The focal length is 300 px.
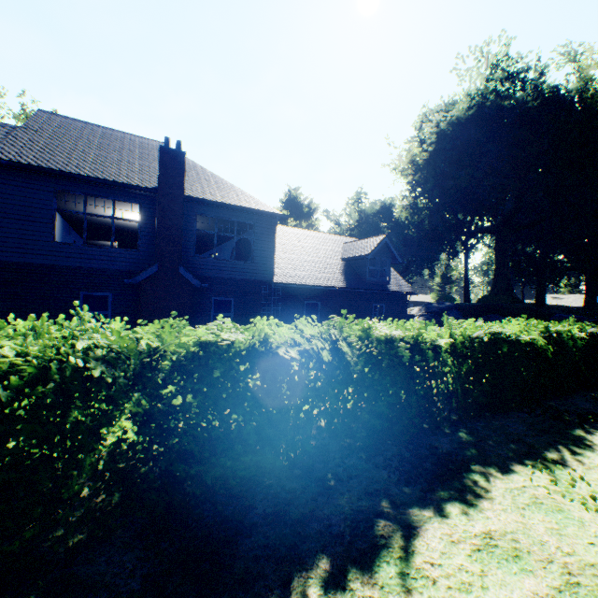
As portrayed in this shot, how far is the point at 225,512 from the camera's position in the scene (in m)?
3.97

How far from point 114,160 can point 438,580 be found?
54.5 ft

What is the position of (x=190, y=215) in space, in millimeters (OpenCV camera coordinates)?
(-4875, -3745, 13391)

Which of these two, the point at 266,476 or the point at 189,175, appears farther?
the point at 189,175

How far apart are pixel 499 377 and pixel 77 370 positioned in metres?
9.33

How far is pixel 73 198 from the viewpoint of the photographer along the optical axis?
1348cm

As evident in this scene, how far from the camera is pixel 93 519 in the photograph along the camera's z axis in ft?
12.7

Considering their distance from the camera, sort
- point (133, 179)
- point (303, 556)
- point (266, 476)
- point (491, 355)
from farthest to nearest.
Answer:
1. point (133, 179)
2. point (491, 355)
3. point (266, 476)
4. point (303, 556)

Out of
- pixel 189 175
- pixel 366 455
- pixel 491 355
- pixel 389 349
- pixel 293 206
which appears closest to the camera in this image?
pixel 366 455

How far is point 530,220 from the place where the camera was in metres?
38.2

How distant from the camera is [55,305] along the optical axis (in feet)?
36.5

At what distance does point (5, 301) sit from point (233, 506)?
38.3 ft

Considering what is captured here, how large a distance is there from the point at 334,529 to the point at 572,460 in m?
5.22

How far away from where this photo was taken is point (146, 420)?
13.4ft

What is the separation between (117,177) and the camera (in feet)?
39.3

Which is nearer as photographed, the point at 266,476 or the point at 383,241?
the point at 266,476

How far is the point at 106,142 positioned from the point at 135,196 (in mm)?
4716

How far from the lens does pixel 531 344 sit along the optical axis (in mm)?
9180

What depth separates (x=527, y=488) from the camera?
15.4 ft

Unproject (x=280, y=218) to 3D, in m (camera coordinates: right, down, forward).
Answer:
(-0.93, -4.13, 15.27)

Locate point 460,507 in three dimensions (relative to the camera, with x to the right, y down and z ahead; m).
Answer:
(2.24, 2.90, 4.15)

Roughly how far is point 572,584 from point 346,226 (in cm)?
6769
